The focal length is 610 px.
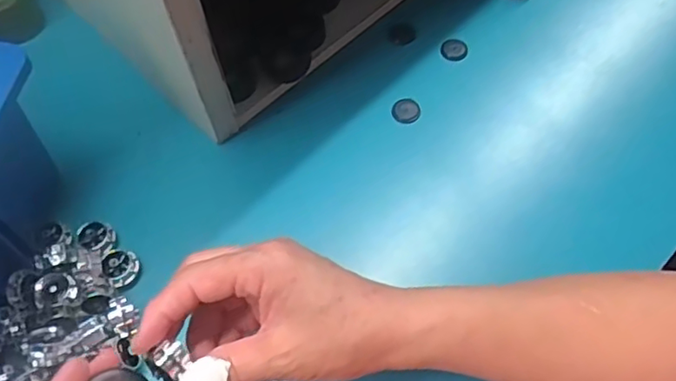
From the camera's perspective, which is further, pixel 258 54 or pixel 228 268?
pixel 258 54

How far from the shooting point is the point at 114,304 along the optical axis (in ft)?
1.219

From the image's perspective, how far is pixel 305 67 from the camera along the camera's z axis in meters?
0.477

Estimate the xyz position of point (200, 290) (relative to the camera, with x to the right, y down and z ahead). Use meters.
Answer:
(-0.067, 0.049, 0.297)

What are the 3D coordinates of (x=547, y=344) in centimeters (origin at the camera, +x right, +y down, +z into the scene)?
(10.8, 7.9, 31.3)

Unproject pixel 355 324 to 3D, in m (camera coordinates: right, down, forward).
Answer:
(0.009, 0.066, 0.298)

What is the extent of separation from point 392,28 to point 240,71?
0.141m

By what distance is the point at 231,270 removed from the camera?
0.298 metres

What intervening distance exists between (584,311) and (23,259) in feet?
1.090

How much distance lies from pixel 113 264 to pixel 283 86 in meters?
0.185

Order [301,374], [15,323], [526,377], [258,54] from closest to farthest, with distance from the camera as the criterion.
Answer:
[301,374], [526,377], [15,323], [258,54]

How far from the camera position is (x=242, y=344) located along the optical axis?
297mm

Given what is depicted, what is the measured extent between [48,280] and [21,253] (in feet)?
0.079

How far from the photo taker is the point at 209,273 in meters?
0.298

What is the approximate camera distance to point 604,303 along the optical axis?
0.318m

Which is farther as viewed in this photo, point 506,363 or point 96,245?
point 96,245

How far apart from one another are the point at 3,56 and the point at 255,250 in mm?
206

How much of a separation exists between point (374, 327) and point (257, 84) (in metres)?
0.245

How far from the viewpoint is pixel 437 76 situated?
20.06 inches

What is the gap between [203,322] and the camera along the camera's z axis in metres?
0.334

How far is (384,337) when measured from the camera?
30.1 cm

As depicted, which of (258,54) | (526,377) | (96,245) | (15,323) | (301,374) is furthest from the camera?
(258,54)
